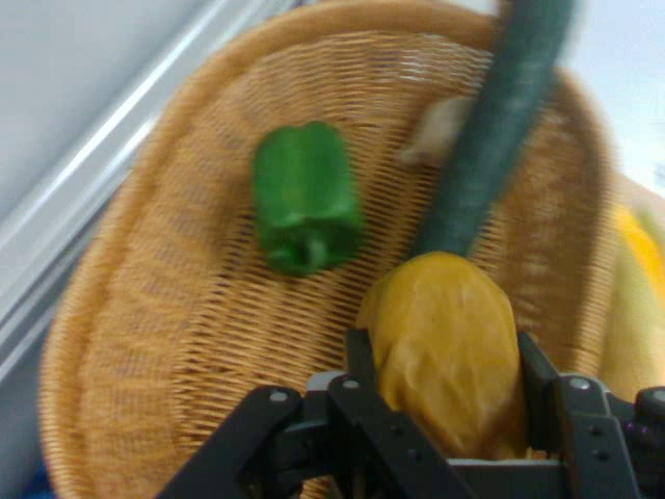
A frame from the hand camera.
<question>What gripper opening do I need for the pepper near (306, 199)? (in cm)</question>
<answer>That'd be about 6 centimeters.</answer>
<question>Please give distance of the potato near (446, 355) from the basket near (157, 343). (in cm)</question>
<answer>Estimated: 26 centimeters.</answer>
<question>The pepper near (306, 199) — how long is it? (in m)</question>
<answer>Probably 0.09 meters.</answer>
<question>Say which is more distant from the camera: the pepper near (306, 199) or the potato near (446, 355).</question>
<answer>The more distant is the pepper.</answer>
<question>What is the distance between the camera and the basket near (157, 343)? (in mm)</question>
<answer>Roughly 377 millimeters from the viewpoint.</answer>
